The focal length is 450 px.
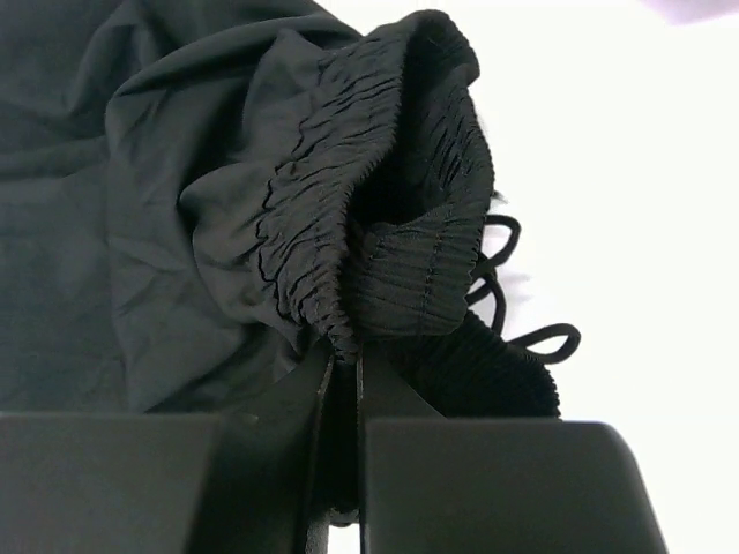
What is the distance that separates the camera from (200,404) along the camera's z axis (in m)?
0.267

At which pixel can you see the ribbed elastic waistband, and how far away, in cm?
(404,266), 12.3 cm

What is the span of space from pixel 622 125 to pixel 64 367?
1.226 feet

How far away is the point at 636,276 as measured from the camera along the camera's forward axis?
26.1 centimetres

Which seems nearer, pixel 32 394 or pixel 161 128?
pixel 161 128

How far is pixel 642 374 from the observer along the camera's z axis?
27.5 cm

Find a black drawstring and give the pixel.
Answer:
(500, 309)

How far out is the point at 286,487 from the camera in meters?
0.059

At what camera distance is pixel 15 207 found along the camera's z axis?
0.958 feet

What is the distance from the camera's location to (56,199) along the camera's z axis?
28.8 cm

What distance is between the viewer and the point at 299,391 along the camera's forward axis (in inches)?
3.55

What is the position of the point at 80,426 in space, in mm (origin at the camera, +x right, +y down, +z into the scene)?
(-21, 11, 33)

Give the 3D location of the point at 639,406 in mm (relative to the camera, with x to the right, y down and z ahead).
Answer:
(169, 77, 281)

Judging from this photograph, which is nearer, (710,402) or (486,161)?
(486,161)

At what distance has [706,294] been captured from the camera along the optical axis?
0.834 feet

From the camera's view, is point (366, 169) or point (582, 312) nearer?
point (366, 169)

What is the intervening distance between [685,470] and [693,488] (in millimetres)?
14

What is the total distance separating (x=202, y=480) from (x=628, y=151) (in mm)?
274

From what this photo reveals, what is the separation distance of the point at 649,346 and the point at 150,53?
338 millimetres
